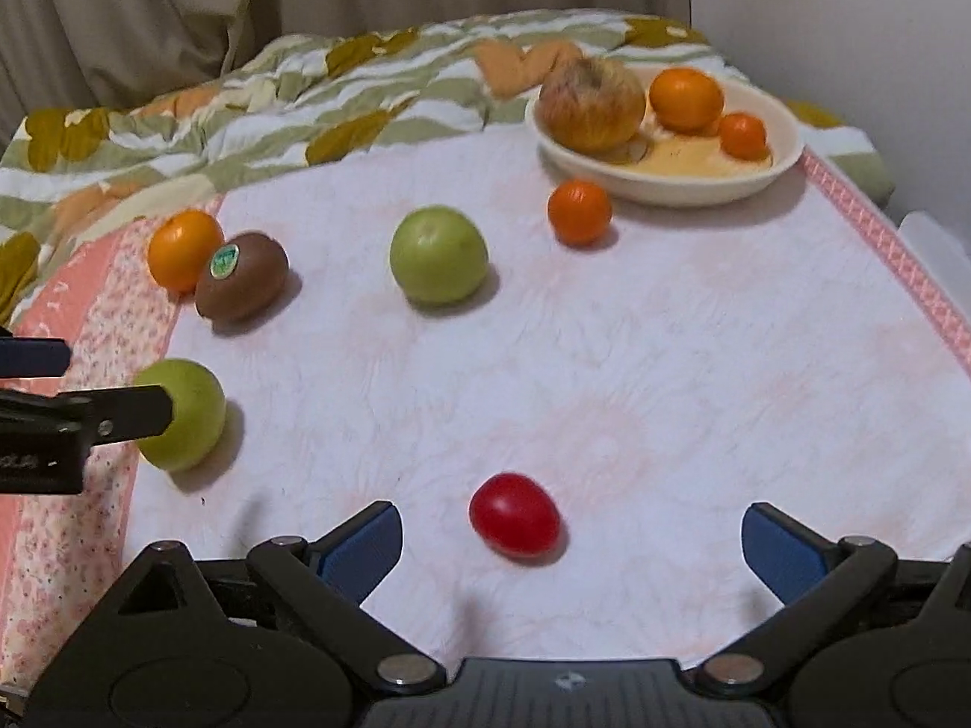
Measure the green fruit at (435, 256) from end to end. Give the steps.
True size: about 5.0 cm
Opposite edges: (392, 274), (482, 238)
Size in the image = sqrt((482 - 392)^2 + (274 - 238)^2) = 97 px
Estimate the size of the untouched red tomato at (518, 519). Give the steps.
True size: about 3.6 cm
Opposite edges: (483, 484), (550, 551)
Size in the image = sqrt((550 - 483)^2 + (551 - 484)^2) = 95 px
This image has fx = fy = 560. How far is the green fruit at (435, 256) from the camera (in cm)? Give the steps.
Depth = focal length * true size / size in the image = 560 * 5.0 / 97 = 28.9 cm
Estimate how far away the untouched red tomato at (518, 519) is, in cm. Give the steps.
Depth = focal length * true size / size in the image = 560 * 3.6 / 95 = 21.2 cm
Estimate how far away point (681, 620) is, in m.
0.19
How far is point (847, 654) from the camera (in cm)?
5.6
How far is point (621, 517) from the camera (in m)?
0.22
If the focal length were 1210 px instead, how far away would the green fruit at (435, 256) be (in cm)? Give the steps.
Depth = focal length * true size / size in the image = 1210 * 5.0 / 97 = 62.4 cm
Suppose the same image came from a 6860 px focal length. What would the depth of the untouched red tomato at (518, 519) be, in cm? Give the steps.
Depth = focal length * true size / size in the image = 6860 * 3.6 / 95 = 260.0 cm
